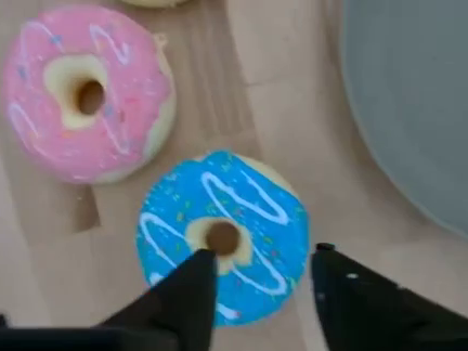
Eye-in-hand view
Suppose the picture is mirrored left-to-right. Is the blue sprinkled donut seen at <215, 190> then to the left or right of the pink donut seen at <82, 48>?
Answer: left
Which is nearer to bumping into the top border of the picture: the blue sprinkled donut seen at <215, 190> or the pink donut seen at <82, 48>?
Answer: the pink donut
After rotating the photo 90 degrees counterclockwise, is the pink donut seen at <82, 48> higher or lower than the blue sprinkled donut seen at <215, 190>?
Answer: lower
